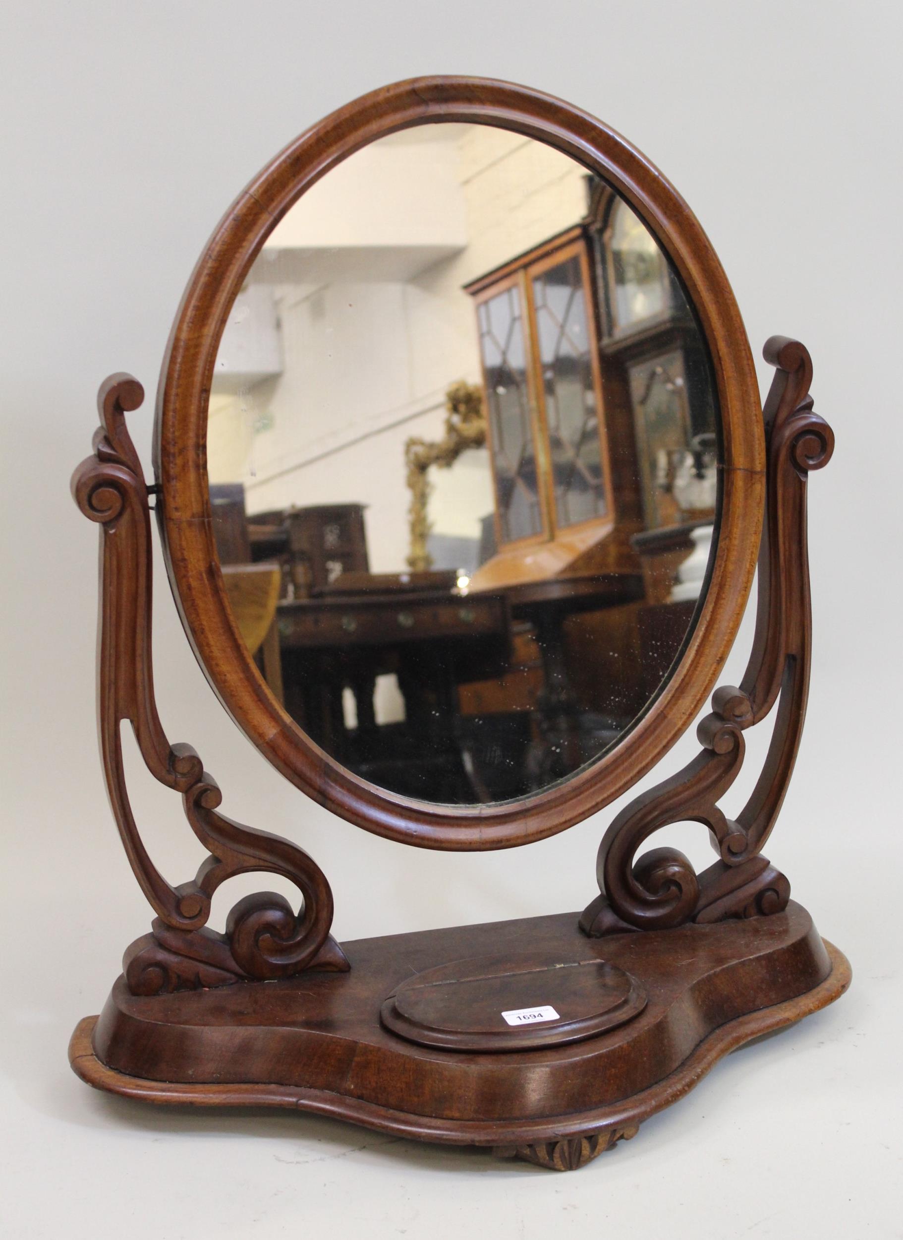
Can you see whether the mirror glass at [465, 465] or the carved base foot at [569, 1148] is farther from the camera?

the mirror glass

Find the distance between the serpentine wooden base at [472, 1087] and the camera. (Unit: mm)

roughly 1255 millimeters

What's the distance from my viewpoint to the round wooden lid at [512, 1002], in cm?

roughly 132.1 centimeters

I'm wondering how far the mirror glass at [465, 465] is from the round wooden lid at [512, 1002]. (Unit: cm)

roughly 40.8 centimeters

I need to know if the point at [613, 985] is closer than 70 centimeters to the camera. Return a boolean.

false

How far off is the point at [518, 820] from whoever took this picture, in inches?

roughly 56.4 inches

